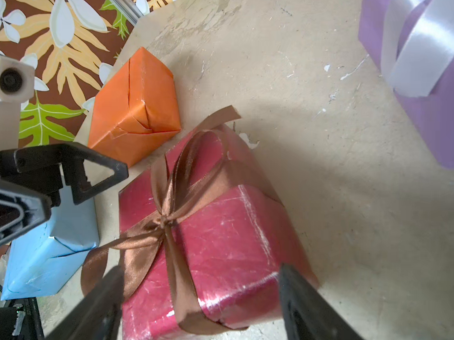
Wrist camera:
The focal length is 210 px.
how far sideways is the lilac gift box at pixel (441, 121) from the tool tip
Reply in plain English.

134 mm to the right, approximately.

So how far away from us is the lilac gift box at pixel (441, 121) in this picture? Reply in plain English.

117 mm from the camera.

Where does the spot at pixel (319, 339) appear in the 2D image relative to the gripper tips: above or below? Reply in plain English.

The spot at pixel (319, 339) appears below the gripper tips in the 2D image.

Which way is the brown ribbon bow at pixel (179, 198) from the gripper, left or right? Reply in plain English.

I'd say left.

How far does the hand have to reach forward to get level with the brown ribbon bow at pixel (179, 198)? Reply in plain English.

That'd be 71 mm.

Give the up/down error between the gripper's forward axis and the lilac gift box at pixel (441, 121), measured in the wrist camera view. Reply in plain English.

A correction of 53 mm up.

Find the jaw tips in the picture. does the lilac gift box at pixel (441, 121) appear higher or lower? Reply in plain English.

The lilac gift box at pixel (441, 121) is higher in the picture.

